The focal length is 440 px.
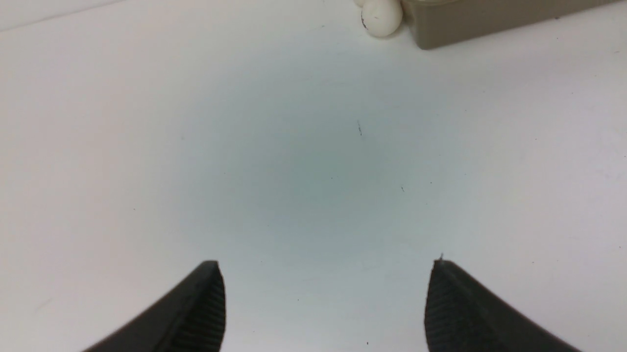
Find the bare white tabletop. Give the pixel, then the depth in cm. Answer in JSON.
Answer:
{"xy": [303, 161], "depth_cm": 38.5}

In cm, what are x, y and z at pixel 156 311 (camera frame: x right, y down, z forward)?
(-3.2, 2.6, 8.9)

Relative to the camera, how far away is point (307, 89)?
423 millimetres

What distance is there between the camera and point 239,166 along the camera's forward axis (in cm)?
39.0

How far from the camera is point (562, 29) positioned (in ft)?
1.39

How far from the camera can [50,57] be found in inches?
19.03

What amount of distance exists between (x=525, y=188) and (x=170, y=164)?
0.30 metres

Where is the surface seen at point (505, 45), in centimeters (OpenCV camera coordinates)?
(17.9, -12.9, 42.1)

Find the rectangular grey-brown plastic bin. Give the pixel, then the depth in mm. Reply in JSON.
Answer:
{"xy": [470, 24], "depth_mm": 395}

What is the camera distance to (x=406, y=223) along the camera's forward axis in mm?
348

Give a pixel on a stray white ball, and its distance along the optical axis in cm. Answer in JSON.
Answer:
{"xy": [382, 17], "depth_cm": 41.4}

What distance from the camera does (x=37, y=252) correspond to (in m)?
0.37

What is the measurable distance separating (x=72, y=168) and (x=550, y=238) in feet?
1.34

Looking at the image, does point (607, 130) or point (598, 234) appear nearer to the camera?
point (598, 234)

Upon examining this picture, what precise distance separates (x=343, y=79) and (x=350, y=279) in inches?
7.68

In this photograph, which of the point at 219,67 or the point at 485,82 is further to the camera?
the point at 219,67

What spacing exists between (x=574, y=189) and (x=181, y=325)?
13.63 inches

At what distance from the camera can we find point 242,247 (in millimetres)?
354

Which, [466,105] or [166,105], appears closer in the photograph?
[466,105]

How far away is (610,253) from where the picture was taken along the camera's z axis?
1.054 feet
